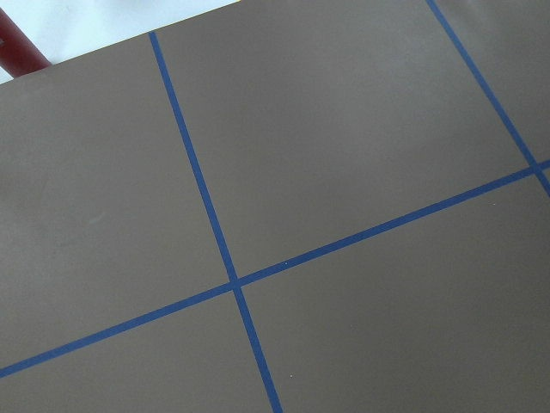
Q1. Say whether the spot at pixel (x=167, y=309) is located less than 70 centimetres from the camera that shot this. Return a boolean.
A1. true

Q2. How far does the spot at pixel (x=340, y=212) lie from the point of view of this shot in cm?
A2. 49.6 centimetres

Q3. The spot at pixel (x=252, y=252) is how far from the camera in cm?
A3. 48.8 centimetres

